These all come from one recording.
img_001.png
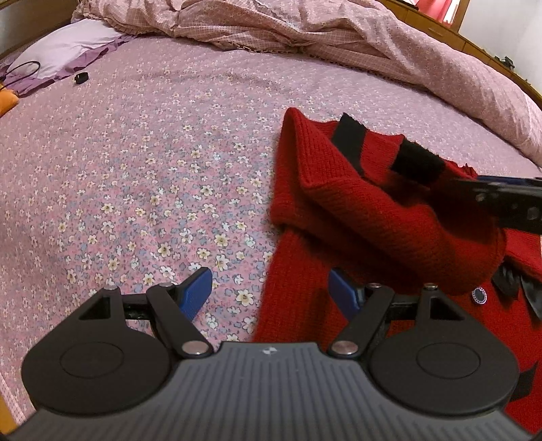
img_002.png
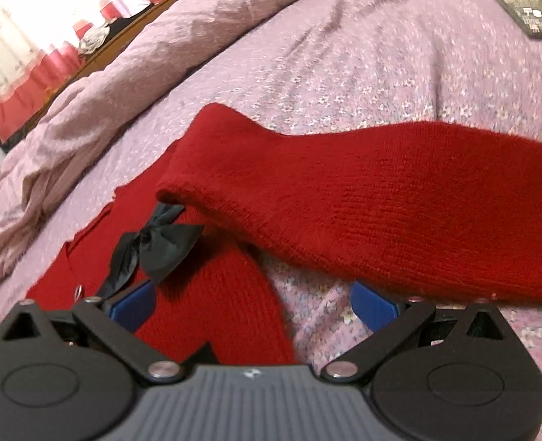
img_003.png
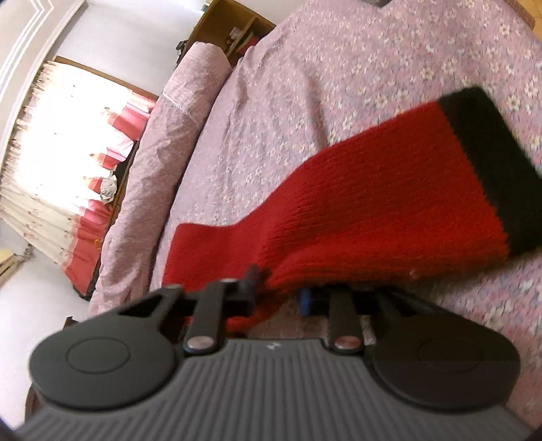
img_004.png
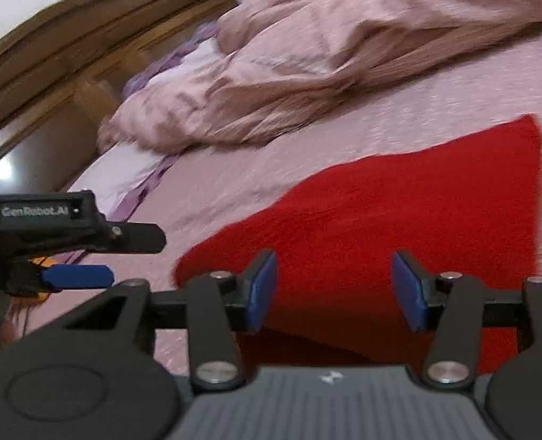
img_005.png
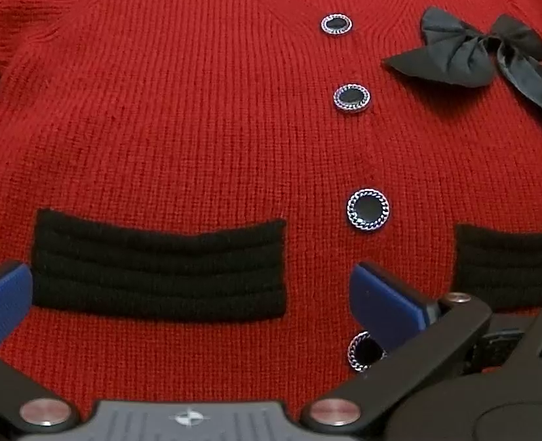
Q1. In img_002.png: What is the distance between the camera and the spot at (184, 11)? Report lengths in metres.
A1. Its depth is about 0.631 meters.

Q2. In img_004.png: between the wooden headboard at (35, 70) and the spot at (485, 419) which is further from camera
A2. The wooden headboard at (35, 70) is deeper.

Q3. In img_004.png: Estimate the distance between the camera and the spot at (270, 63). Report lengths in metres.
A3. It's roughly 0.686 meters from the lens.

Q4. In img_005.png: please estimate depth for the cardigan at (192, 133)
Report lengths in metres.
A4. Around 0.250 meters.

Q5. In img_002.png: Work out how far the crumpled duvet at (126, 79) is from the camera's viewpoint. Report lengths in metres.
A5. Around 0.602 meters.

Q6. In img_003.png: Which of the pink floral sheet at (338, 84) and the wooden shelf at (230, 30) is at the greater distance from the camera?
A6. The wooden shelf sits farther back.

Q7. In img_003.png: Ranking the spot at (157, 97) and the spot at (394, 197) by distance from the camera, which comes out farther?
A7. Farther: the spot at (157, 97)

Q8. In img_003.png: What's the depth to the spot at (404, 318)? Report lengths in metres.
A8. I'd say 0.062 meters.

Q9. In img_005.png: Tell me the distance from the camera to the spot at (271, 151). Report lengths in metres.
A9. Approximately 0.250 meters.

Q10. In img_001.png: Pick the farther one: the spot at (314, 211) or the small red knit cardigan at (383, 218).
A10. It's the spot at (314, 211).

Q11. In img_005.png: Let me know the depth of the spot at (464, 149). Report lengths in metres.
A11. 0.268 meters or so.

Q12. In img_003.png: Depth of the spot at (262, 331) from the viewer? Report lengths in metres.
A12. Roughly 0.161 meters.

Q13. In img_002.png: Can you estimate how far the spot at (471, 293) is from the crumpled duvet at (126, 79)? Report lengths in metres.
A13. roughly 0.744 meters

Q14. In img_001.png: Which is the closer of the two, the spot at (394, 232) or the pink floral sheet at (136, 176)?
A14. The nearer one is the spot at (394, 232).

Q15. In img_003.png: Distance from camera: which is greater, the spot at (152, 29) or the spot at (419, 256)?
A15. The spot at (152, 29) is deeper.

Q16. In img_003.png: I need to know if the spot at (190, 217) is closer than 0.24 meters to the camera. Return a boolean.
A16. False

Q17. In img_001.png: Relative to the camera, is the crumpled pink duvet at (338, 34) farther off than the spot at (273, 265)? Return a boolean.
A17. True

